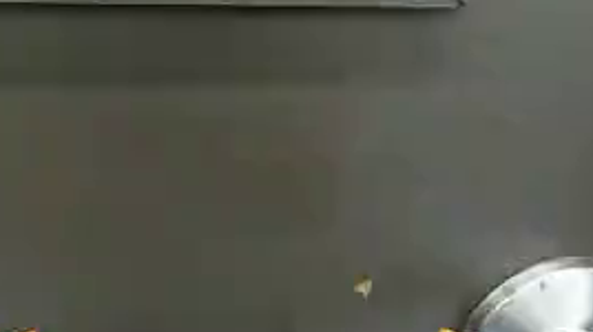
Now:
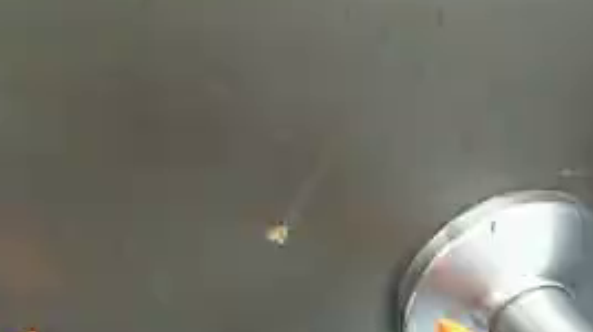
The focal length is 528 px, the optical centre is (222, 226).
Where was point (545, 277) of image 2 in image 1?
[586, 329]
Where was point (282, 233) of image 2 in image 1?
[366, 287]
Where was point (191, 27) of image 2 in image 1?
[310, 136]
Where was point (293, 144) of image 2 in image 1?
[381, 220]
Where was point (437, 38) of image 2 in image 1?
[497, 143]
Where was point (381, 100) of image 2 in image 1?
[452, 188]
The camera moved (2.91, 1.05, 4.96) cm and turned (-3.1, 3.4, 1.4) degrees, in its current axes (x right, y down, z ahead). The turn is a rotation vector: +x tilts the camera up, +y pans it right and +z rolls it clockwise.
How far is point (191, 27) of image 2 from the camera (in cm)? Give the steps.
Match in image 1: (310, 136)
Lens distortion: small
Without the rotation = (310, 136) rotated by (3.1, -3.4, -1.4) degrees = (276, 105)
Disparity in x = 276 - 191 = 85 px
Pixels from centre = 276 - 222 = 54 px
Depth = (focal length * move right - pixels from centre * move ahead) / disparity = (528 * 2.91 - 54 * 4.96) / 85 = (1536.48 - 267.84) / 85 = 1268.64 / 85 = 14.9 cm
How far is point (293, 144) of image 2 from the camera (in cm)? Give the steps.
Match in image 1: (381, 220)
Lens distortion: small
Without the rotation = (381, 220) rotated by (3.1, -3.4, -1.4) degrees = (347, 188)
Disparity in x = 347 - 293 = 54 px
Pixels from centre = 347 - 222 = 125 px
Depth = (focal length * move right - pixels from centre * move ahead) / disparity = (528 * 2.91 - 125 * 4.96) / 54 = (1536.48 - 620) / 54 = 916.48 / 54 = 17.0 cm
